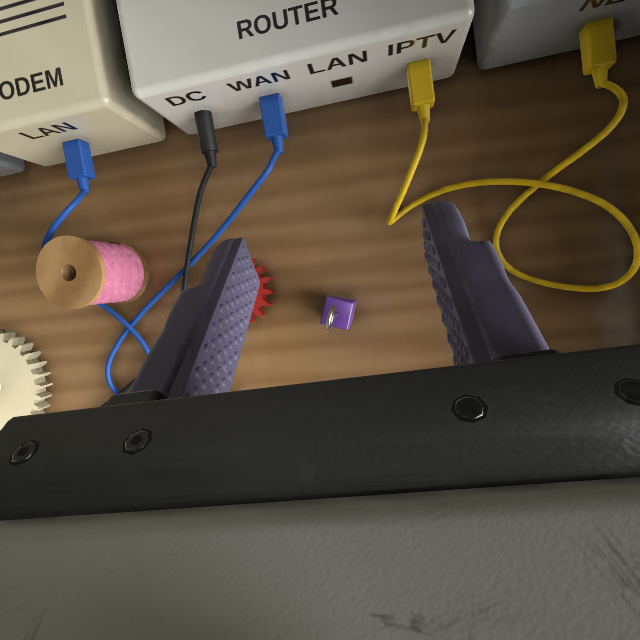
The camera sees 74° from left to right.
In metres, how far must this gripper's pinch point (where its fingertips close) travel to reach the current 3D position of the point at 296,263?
0.179

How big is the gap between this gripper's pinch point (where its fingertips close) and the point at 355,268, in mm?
172

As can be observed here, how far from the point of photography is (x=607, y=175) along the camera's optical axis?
11.38 inches

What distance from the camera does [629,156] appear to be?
0.938 ft

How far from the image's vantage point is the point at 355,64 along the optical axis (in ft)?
0.841

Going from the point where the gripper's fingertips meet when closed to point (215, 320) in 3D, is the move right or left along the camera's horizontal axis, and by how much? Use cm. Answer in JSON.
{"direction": "left", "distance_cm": 3.4}

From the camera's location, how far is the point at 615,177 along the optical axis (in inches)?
11.36

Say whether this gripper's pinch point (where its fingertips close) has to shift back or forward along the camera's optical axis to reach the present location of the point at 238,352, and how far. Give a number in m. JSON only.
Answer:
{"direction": "back", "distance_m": 0.023}

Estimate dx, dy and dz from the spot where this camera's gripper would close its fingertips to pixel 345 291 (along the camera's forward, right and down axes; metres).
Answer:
(0.173, 0.014, 0.004)

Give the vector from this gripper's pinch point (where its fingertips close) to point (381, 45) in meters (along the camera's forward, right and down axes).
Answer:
(0.089, 0.029, -0.128)

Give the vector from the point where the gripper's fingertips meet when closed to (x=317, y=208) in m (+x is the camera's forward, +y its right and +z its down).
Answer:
(0.170, -0.007, -0.058)

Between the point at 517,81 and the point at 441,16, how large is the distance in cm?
9.6

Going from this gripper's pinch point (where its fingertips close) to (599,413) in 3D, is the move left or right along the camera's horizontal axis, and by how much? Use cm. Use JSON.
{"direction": "right", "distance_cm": 3.0}

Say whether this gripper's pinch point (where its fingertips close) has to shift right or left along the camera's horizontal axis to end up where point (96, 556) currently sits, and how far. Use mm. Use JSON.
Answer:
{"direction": "left", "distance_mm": 33}

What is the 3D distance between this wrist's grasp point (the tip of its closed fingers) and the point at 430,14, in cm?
16.5

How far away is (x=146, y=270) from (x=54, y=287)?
0.067m

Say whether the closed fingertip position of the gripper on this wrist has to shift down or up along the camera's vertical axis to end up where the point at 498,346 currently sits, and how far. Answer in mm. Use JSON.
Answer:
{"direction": "down", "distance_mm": 31}

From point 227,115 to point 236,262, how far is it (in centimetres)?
20.8

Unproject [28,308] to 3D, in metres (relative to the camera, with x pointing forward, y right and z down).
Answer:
(0.365, -0.249, -0.010)

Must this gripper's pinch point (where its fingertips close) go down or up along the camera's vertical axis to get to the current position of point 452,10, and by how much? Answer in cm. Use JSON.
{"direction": "up", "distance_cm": 13.7}
